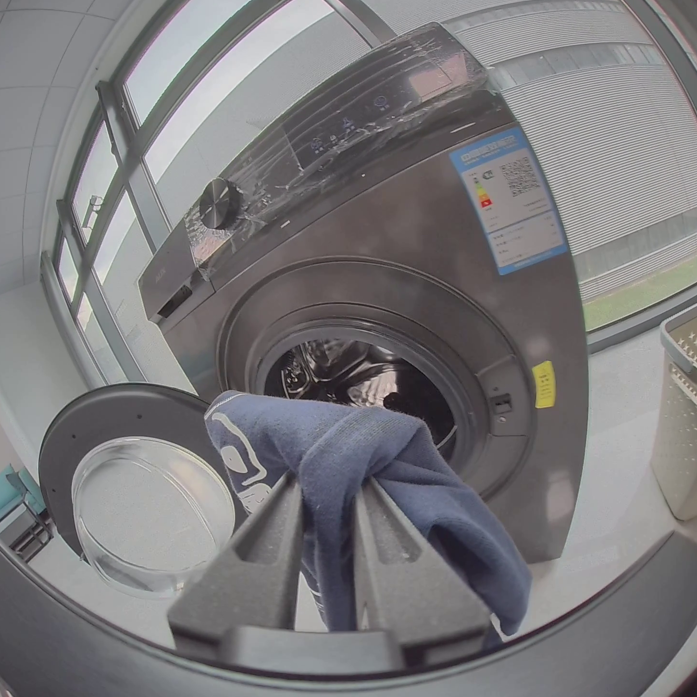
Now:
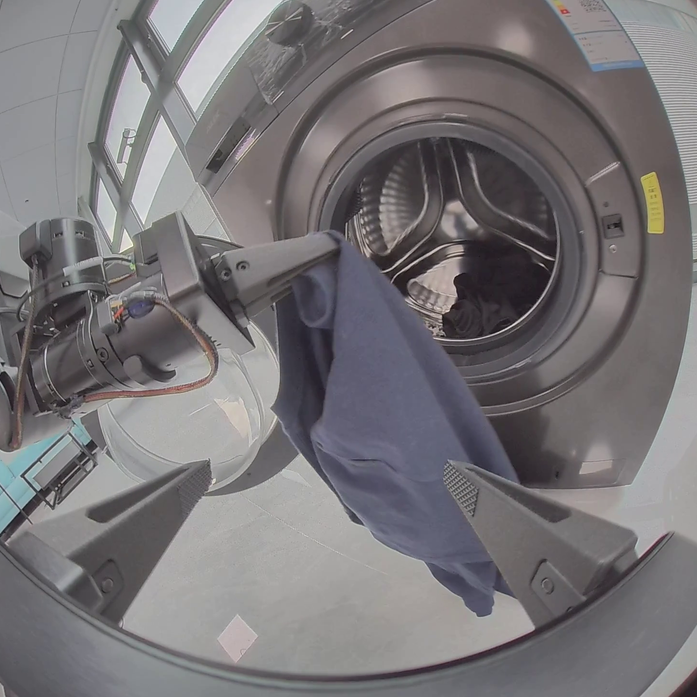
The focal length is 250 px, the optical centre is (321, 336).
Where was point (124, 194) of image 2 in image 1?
[86, 257]
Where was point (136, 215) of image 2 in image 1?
[96, 279]
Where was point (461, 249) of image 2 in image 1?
[394, 367]
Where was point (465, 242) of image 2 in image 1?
[397, 362]
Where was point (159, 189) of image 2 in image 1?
[118, 255]
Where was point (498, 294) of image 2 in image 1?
[422, 413]
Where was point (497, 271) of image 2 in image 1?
[424, 386]
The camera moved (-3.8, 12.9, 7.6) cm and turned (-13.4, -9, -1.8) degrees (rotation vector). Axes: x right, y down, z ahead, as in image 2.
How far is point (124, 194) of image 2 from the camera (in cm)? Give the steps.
Match in image 1: (86, 257)
Lens distortion: too large to triangulate
Estimated depth ~ 197.3 cm
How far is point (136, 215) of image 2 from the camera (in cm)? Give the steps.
Match in image 1: (96, 279)
Lens distortion: too large to triangulate
Estimated depth ~ 215.5 cm
